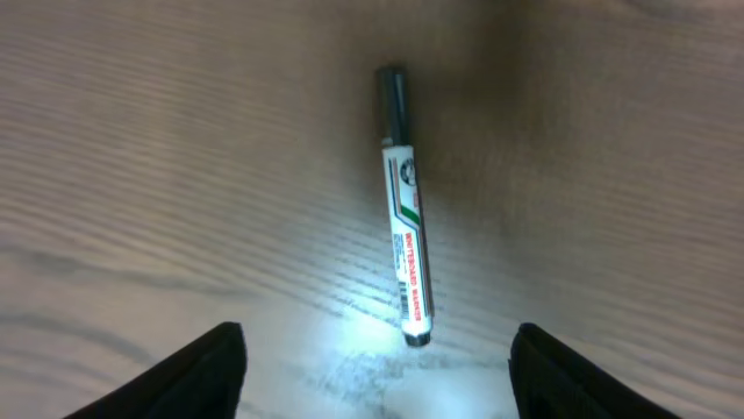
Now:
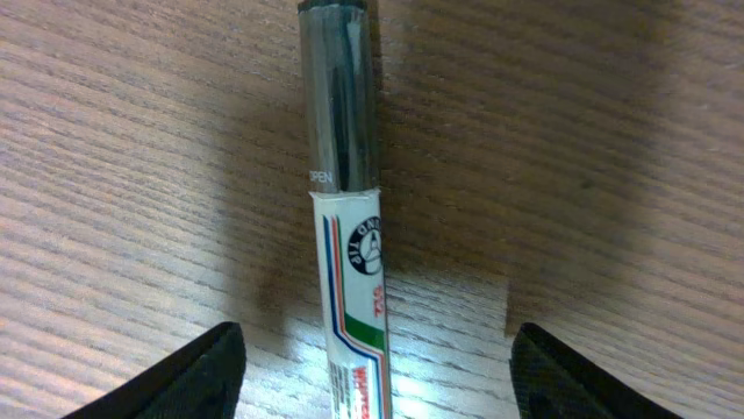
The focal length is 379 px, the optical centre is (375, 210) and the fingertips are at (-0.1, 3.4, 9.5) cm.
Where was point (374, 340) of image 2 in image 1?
[416, 219]
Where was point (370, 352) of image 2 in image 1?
[413, 225]
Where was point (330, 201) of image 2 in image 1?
[391, 150]
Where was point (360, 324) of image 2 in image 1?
[408, 210]
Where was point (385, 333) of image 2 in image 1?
[420, 218]
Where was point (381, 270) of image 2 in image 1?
[417, 184]
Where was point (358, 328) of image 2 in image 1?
[407, 213]
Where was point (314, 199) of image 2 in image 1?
[383, 151]
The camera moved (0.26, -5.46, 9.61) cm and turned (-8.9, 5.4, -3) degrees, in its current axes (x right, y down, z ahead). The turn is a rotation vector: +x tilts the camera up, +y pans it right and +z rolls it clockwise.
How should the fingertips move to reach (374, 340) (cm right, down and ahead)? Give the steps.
Match in image 1: (416, 219)
Lens distortion: small
Corrected for the turn = (416, 219) rotated by (8.9, -5.4, 3) degrees = (381, 161)
Parallax in y = 161 - 340 = -179 px
Pixels from centre = 161 - 210 = -49 px
Depth = (focal length * move down - pixels from centre * move ahead) / parallax = (379 * (-5.46) - (-49) * 9.61) / (-179) = (-2069.34 - (-470.89)) / (-179) = -1598.45 / (-179) = 8.9 cm
Right of the camera = (x - centre x) * depth / focal length = (374 - 375) * 8.9 / 379 = 0.0 cm
Down from the camera = (y - centre y) * depth / focal length = (340 - 210) * 8.9 / 379 = 3.1 cm
Offset = (right, down, depth) - fingertips = (0.0, 3.1, 8.9) - (-0.1, 3.4, 9.5) = (0.1, -0.3, -0.6) cm
If I closed now, would that point be between the fingertips? yes
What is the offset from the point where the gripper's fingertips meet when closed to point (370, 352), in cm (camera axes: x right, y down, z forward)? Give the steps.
Match in image 1: (413, 225)
Lens distortion: small
Corrected for the turn = (413, 225) rotated by (8.9, -5.4, 3) degrees = (378, 167)
Parallax in y = 167 - 352 = -185 px
Pixels from centre = 167 - 210 = -43 px
Depth = (focal length * move down - pixels from centre * move ahead) / parallax = (379 * (-5.46) - (-43) * 9.61) / (-185) = (-2069.34 - (-413.23)) / (-185) = -1656.11 / (-185) = 9.0 cm
Right of the camera = (x - centre x) * depth / focal length = (370 - 375) * 9.0 / 379 = -0.1 cm
Down from the camera = (y - centre y) * depth / focal length = (352 - 210) * 9.0 / 379 = 3.4 cm
Offset = (right, down, depth) - fingertips = (-0.1, 3.4, 9.0) - (-0.1, 3.4, 9.5) = (0.0, 0.0, -0.5) cm
If I closed now, would that point be between the fingertips? yes
